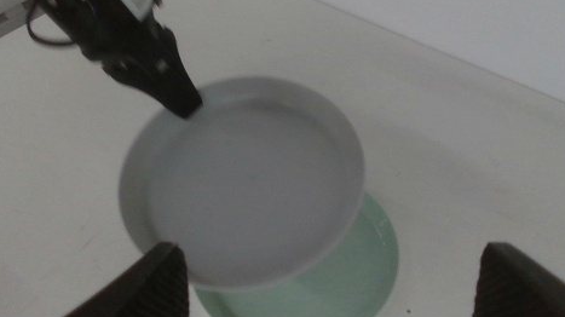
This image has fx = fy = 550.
remaining stroke from the jaw tips to the mint bowl at (335, 303):
30.0cm
the held bowl at (246, 182) sideways correction:
Left 5.6cm
fingertip approach offset of the held bowl at (246, 182):
29.8cm
